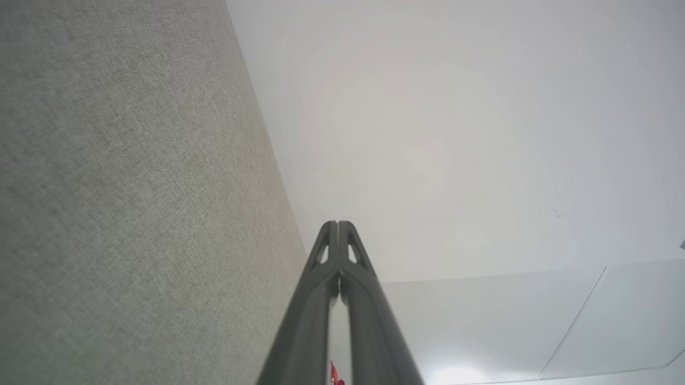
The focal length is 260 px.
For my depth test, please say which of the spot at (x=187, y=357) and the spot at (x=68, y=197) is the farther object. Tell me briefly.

Probably the spot at (x=187, y=357).

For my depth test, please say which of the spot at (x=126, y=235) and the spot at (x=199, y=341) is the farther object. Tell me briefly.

Probably the spot at (x=199, y=341).

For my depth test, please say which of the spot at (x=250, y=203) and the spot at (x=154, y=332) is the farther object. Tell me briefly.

Probably the spot at (x=250, y=203).

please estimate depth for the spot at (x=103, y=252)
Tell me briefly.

The spot at (x=103, y=252) sits about 13.4 cm away.

